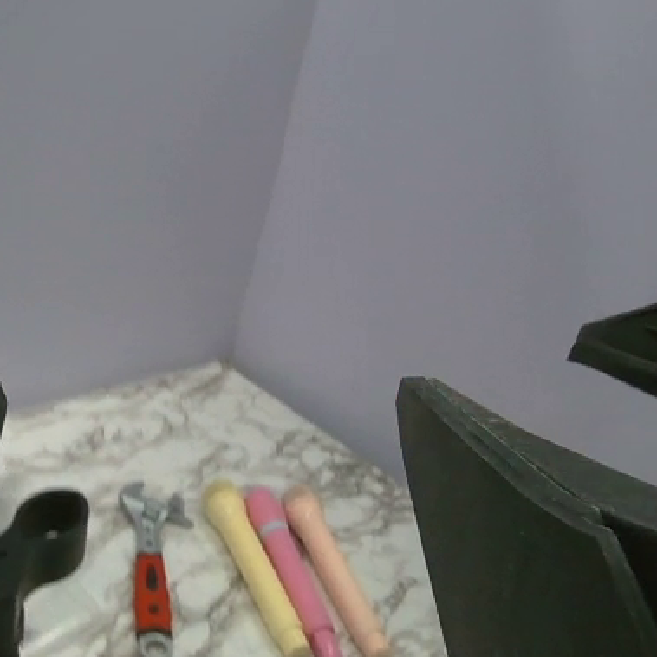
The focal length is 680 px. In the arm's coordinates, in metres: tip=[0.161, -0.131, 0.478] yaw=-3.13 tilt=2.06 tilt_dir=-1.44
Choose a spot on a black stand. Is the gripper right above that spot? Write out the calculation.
Black stand: at (42, 546)
Going straight down, the gripper lands: below the picture
Gap right in the picture ≈ -0.063 m
Gap up in the picture ≈ 0.191 m
Picture right, in the arm's axes = (cos(yaw), sin(yaw)) = (cos(-3.13), sin(-3.13)) = (-1.000, -0.012)
Picture up, in the arm's axes = (-sin(yaw), cos(yaw)) = (0.012, -1.000)
Move = gap right × picture right + gap up × picture up = -0.063 × (-1.000, -0.012) + 0.191 × (0.012, -1.000) = (0.065, -0.190) m
Goal = tip + move = (0.161, -0.131) + (0.065, -0.190) = (0.226, -0.321) m
Distance to move = √(0.065² + (-0.190)²) = 0.201 m
Lined up (within 0.02 m)? 0.201 ≥ 0.02, so no
